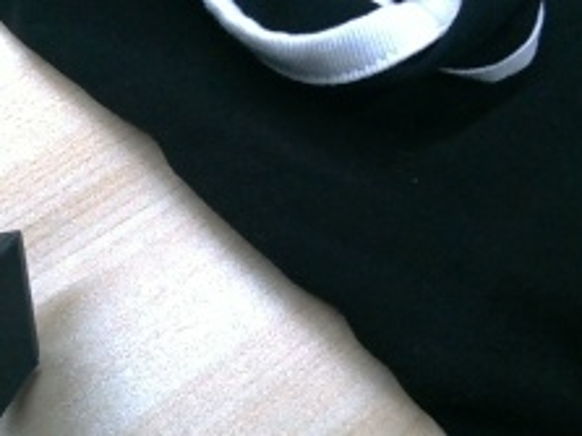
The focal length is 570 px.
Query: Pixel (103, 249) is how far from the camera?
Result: 4.2 inches.
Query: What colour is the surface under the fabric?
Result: Light beige wood tone
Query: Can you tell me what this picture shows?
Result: A dark cloth item with a white strip near the top lies on a pale wood-grain surface, with part of a dark object at the left edge.
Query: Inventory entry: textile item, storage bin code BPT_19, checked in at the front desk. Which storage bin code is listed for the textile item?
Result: The listed storage bin code is BPT_19.
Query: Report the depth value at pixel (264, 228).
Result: 3.8 inches.
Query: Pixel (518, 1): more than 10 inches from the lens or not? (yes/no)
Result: No.
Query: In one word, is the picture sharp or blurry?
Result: Blurry
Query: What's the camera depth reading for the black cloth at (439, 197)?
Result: 3.9 inches.
